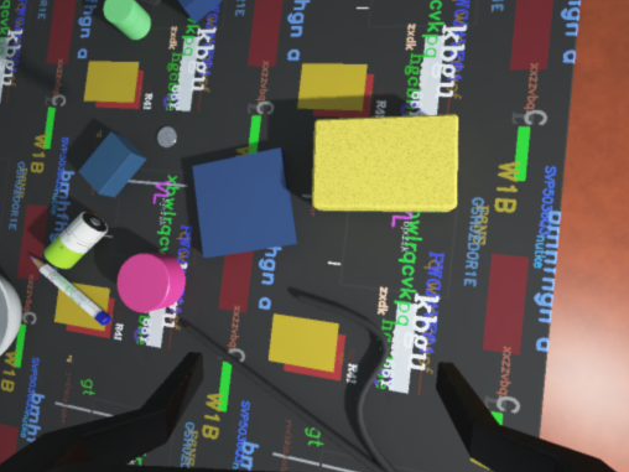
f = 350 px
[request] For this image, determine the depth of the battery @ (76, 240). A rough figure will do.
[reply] Approximately 0.31 meters.
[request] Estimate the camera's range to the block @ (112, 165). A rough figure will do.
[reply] Approximately 0.31 meters.
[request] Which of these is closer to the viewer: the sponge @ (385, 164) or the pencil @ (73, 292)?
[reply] The sponge.
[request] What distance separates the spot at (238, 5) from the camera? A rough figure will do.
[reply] Approximately 0.32 meters.
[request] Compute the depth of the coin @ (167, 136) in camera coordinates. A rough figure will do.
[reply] Approximately 0.33 meters.
